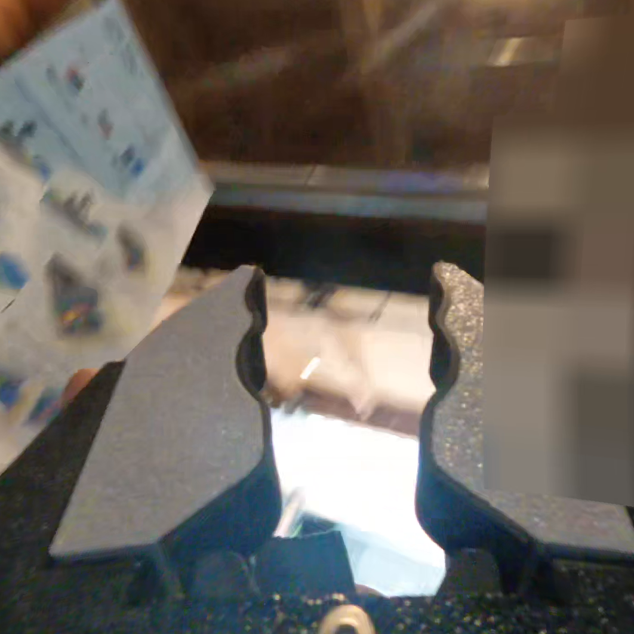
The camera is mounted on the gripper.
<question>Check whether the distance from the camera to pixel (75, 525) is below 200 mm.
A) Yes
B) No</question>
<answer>A) Yes</answer>
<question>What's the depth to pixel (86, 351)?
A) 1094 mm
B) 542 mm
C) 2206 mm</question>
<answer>B) 542 mm</answer>
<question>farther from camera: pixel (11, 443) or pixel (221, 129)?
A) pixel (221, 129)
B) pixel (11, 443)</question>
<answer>A) pixel (221, 129)</answer>
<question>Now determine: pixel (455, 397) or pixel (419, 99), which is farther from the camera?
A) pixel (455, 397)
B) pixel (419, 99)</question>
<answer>B) pixel (419, 99)</answer>
